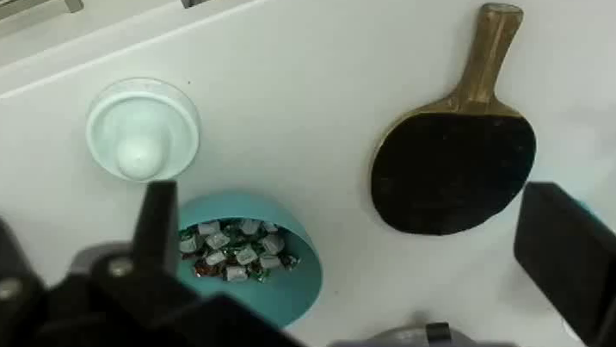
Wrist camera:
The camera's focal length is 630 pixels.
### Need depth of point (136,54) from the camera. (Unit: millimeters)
518mm.

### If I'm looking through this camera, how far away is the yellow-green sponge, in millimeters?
Not visible.

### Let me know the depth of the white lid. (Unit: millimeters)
520mm.

